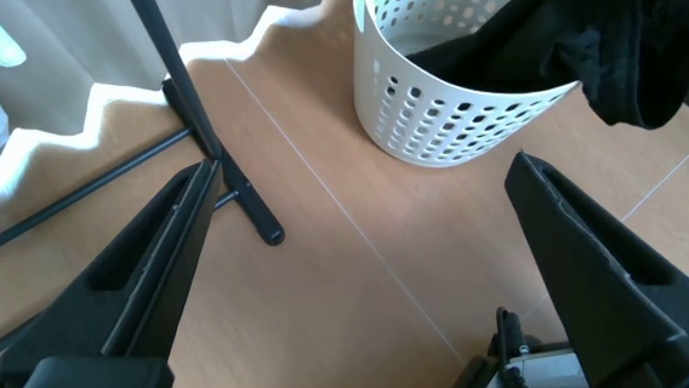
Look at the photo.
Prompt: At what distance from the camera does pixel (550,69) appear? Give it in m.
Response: 0.548 m

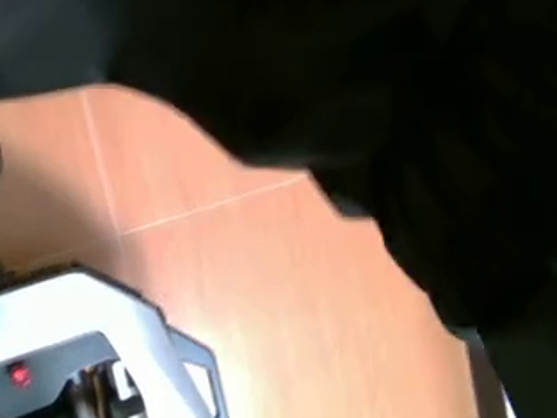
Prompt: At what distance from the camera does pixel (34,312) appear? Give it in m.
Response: 0.802 m

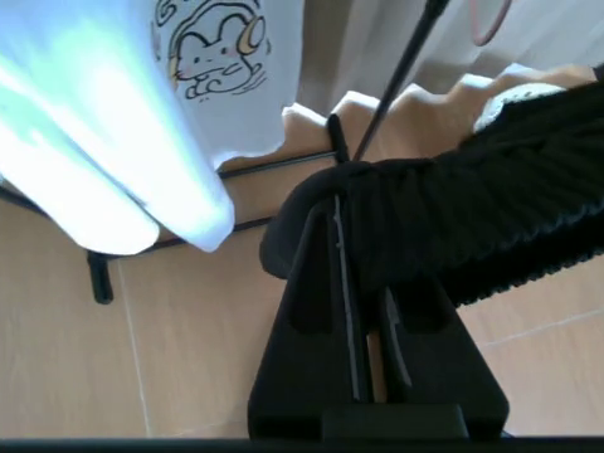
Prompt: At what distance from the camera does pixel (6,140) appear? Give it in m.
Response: 0.282 m

